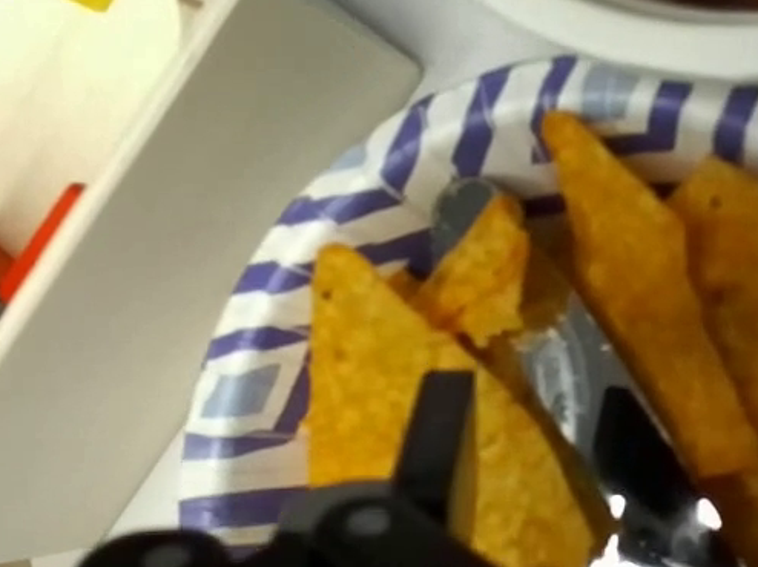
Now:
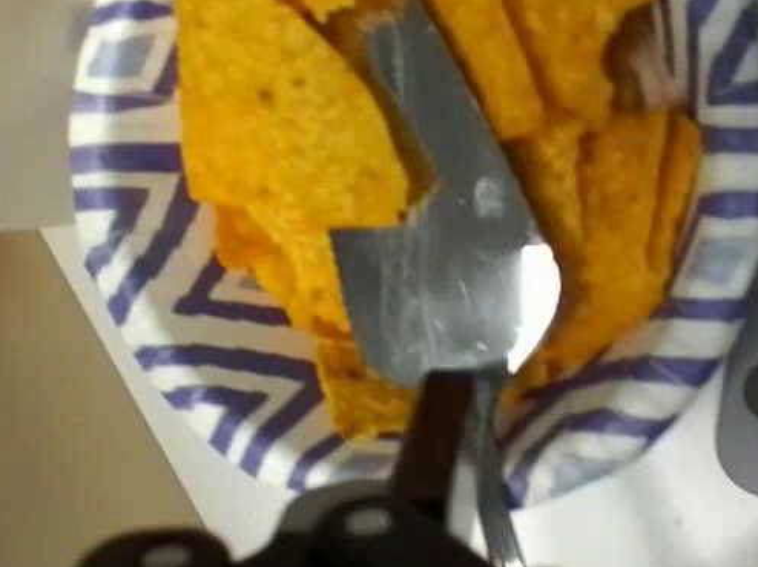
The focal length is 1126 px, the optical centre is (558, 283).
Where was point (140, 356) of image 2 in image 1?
out of view
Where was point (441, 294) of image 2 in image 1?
out of view
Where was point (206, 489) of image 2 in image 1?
out of view
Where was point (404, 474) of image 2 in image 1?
on the gripper
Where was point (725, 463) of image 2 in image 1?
out of view
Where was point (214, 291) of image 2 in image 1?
out of view
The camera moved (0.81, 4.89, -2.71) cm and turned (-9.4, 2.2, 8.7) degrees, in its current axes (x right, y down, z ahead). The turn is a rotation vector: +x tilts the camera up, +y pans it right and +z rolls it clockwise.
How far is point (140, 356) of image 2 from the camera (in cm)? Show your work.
Same point in image 1: out of view, so can't triangulate
Estimated depth ≈ 23.5 cm
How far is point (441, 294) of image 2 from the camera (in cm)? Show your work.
Same point in image 1: out of view, so can't triangulate
Estimated depth ≈ 21.5 cm
